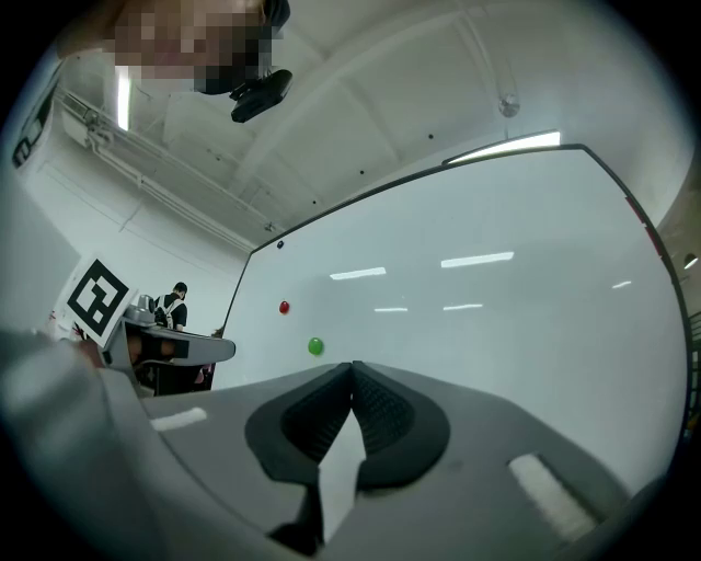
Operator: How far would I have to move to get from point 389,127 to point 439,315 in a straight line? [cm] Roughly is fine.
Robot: 241 centimeters
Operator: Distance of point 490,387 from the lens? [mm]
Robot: 125 millimeters
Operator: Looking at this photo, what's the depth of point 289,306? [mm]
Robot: 367 millimeters
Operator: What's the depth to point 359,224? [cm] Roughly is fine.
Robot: 35 centimeters
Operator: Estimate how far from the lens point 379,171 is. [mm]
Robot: 2159 millimeters
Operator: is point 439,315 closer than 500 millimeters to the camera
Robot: Yes
